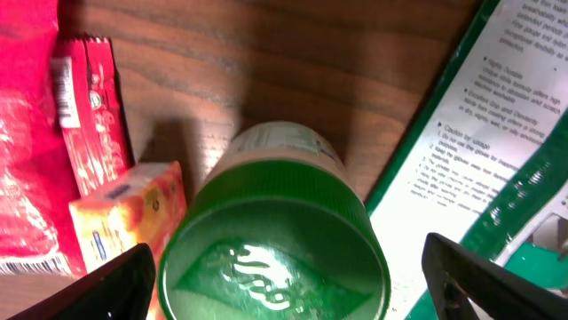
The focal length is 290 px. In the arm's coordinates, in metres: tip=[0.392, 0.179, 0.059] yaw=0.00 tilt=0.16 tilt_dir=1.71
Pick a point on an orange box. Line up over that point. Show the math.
Orange box: at (125, 209)
Where the gripper would land: (280, 264)
Offset right in the image: about -0.061 m
Offset up in the image: about 0.010 m
Image right, in the arm's axes = (cos(yaw), sin(yaw)) = (cos(0.00), sin(0.00)) = (1.000, 0.000)
Image up, in the arm's axes = (-sin(yaw), cos(yaw)) = (0.000, 1.000)
Move = offset right * image right + offset up * image up = -0.061 * (1.000, 0.000) + 0.010 * (0.000, 1.000) = (-0.061, 0.010) m
New position = tip + move = (0.392, 0.179) + (-0.061, 0.010) = (0.331, 0.189) m
Length of the move = sqrt((-0.061)^2 + 0.010^2) = 0.062 m
Lined up before moving (within 0.02 m)? 0.062 >= 0.02, so no
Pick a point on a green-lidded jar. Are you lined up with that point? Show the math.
Green-lidded jar: at (276, 232)
Where the gripper would land: (280, 264)
Offset right in the image: about -0.001 m
Offset up in the image: about 0.021 m
Image right, in the arm's axes = (cos(yaw), sin(yaw)) = (cos(0.00), sin(0.00)) = (1.000, 0.000)
Image up, in the arm's axes = (-sin(yaw), cos(yaw)) = (0.000, 1.000)
Move = offset right * image right + offset up * image up = -0.001 * (1.000, 0.000) + 0.021 * (0.000, 1.000) = (-0.001, 0.021) m
New position = tip + move = (0.392, 0.179) + (-0.001, 0.021) = (0.391, 0.200) m
Length of the move = sqrt((-0.001)^2 + 0.021^2) = 0.021 m
Lined up (within 0.02 m)? 0.021 >= 0.02, so no
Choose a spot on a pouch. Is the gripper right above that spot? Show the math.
Pouch: at (479, 133)
Where the gripper would land: (280, 264)
Offset right in the image: about 0.094 m
Offset up in the image: about 0.034 m
Image right, in the arm's axes = (cos(yaw), sin(yaw)) = (cos(0.00), sin(0.00)) = (1.000, 0.000)
Image up, in the arm's axes = (-sin(yaw), cos(yaw)) = (0.000, 1.000)
Move = offset right * image right + offset up * image up = 0.094 * (1.000, 0.000) + 0.034 * (0.000, 1.000) = (0.094, 0.034) m
New position = tip + move = (0.392, 0.179) + (0.094, 0.034) = (0.486, 0.213) m
Length of the move = sqrt(0.094^2 + 0.034^2) = 0.100 m
Lined up (within 0.02 m)? 0.100 >= 0.02, so no
